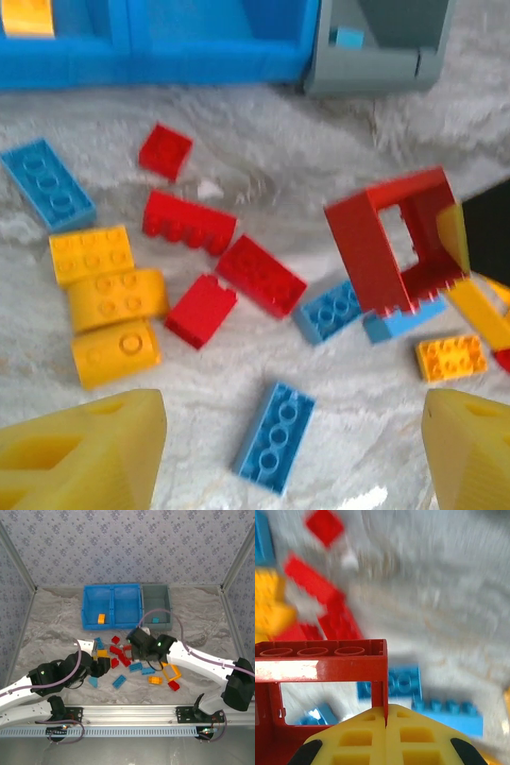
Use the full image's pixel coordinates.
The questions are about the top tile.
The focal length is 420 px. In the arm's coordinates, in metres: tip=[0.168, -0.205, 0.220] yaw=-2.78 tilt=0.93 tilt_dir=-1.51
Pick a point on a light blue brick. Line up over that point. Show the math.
Light blue brick: pixel (274, 437)
Where the gripper would land: (175, 433)
Error right in the image ≈ 0.062 m
Error up in the image ≈ -0.002 m
Image right, in the arm's axes = (cos(yaw), sin(yaw)) = (cos(-2.78), sin(-2.78)) = (-0.935, -0.354)
Image up, in the arm's axes = (-sin(yaw), cos(yaw)) = (0.354, -0.935)
Move = error right × image right + error up × image up = 0.062 × (-0.935, -0.354) + (-0.002) × (0.354, -0.935) = (-0.059, -0.020) m
Goal = tip + move = (0.168, -0.205) + (-0.059, -0.020) = (0.109, -0.225) m
Length of the move = √((-0.059)² + (-0.020)²) = 0.062 m
Lined up before the move (within 0.02 m)? 0.062 ≥ 0.02, so no
